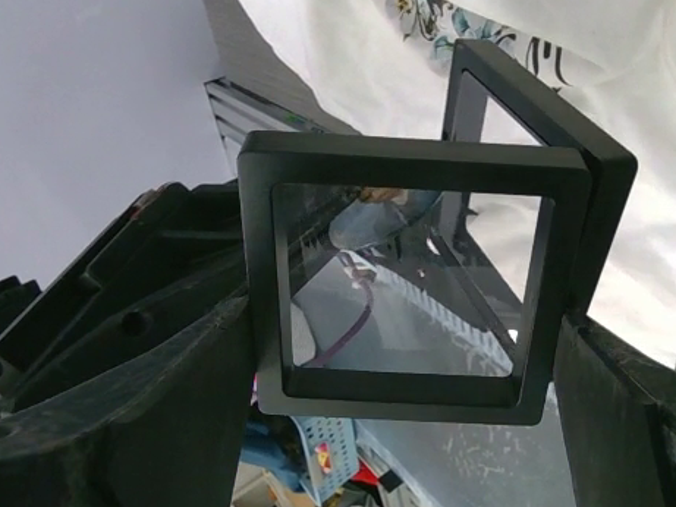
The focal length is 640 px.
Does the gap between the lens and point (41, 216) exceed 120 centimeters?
nope
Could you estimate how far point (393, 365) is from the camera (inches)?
5.9 inches
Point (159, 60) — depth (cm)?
77.7 centimeters
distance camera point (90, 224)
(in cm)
81.5 centimeters
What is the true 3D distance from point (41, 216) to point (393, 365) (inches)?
28.5 inches
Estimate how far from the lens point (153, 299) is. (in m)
0.206 meters
